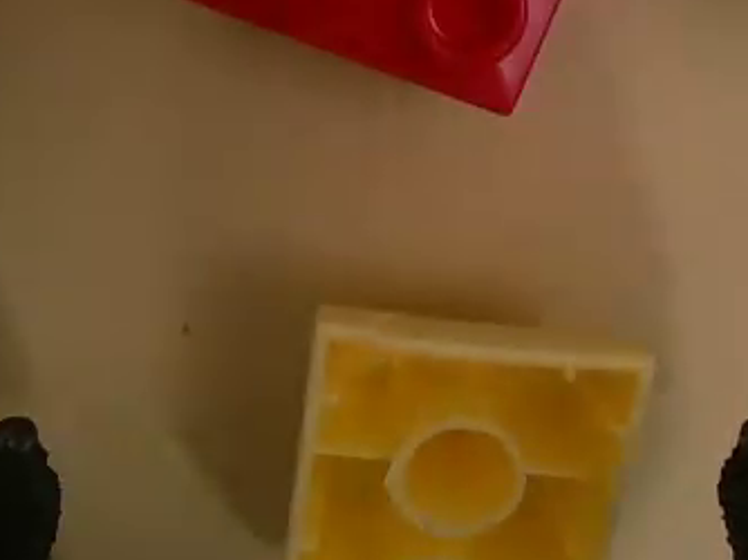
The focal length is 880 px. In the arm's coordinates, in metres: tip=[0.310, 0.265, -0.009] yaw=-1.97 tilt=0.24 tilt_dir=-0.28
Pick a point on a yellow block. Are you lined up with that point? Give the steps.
Yellow block: pixel (451, 505)
Spot straight below the gripper: (384, 469)
Error right in the image: about 0.008 m
Error up in the image: about 0.000 m
Image right, in the arm's axes = (cos(yaw), sin(yaw)) = (cos(-1.97), sin(-1.97)) = (-0.389, -0.921)
Image up, in the arm's axes = (-sin(yaw), cos(yaw)) = (0.921, -0.389)
Move = error right * image right + error up * image up = 0.008 * (-0.389, -0.921) + 0.000 * (0.921, -0.389) = (-0.003, -0.007) m
Target = tip + move = (0.310, 0.265) + (-0.003, -0.007) = (0.307, 0.258) m
Distance to move = sqrt((-0.003)^2 + (-0.007)^2) = 0.008 m
Lined up (within 0.02 m)? 0.008 < 0.02, so yes
